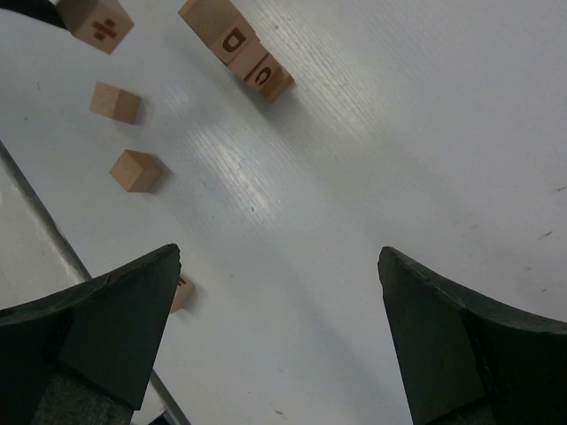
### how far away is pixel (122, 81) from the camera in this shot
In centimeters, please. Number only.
36.1

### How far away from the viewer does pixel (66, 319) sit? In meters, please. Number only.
0.076

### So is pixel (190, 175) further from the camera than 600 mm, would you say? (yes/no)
no

